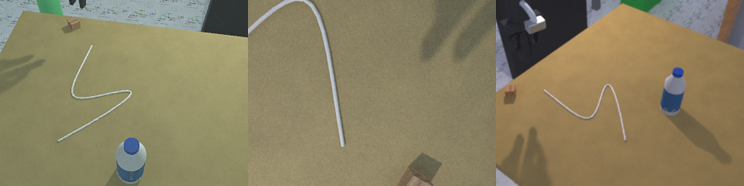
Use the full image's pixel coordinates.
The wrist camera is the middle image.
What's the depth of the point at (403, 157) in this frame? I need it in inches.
around 12 in
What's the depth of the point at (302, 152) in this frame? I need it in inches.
around 11 in
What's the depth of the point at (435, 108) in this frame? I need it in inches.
around 11 in
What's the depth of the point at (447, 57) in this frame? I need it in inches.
around 11 in
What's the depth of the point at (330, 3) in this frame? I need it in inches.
around 11 in
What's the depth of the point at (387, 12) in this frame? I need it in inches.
around 11 in
